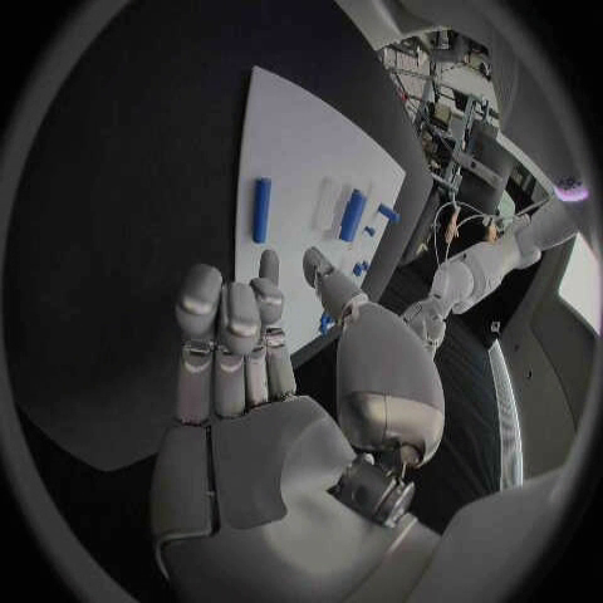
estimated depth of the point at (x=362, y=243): 33 cm
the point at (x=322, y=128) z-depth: 14 cm
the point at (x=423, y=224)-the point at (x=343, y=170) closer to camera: the point at (x=343, y=170)
